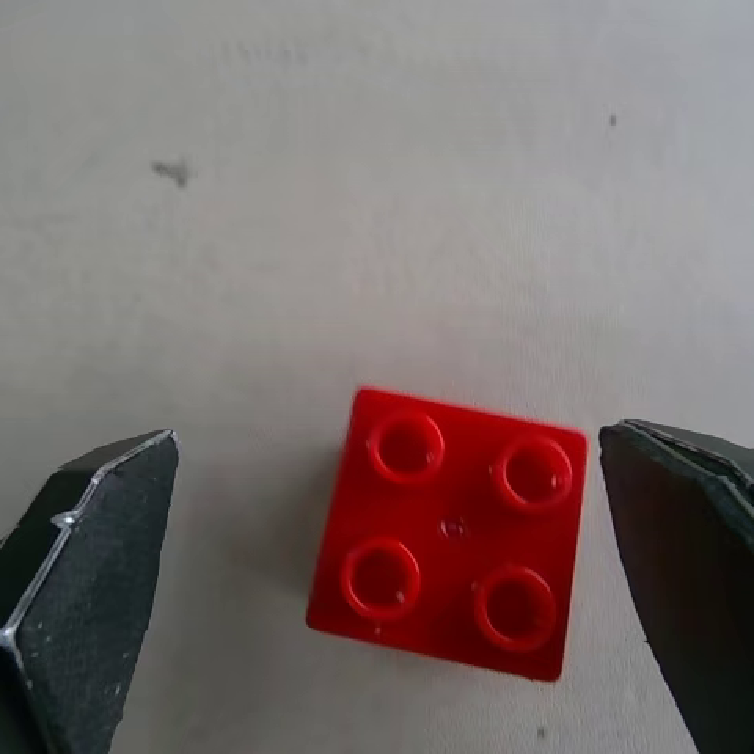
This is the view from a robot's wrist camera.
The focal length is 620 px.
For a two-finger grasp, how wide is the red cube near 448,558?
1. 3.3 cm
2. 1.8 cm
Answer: 1
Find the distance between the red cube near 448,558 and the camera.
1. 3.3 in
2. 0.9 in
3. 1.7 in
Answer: 1
